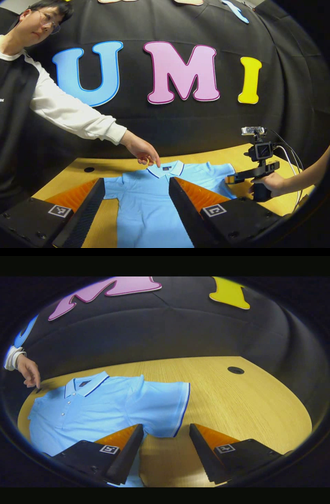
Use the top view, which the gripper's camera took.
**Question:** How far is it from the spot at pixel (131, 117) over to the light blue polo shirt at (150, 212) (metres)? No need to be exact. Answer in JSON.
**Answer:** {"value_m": 0.42}

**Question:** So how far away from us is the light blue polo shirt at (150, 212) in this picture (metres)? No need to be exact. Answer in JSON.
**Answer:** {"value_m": 0.29}

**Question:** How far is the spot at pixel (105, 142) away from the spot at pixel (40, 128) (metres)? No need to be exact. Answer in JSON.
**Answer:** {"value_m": 0.36}

